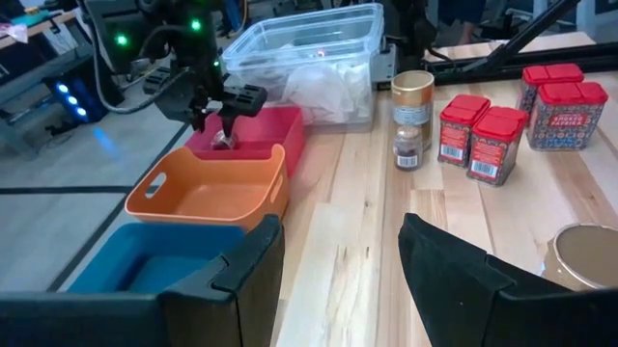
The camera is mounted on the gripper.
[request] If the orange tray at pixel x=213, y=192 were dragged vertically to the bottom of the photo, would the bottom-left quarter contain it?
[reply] yes
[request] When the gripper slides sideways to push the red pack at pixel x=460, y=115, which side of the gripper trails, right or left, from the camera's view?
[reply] left
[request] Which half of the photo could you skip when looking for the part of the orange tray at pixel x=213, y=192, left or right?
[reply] right
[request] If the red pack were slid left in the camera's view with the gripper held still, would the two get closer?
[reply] yes
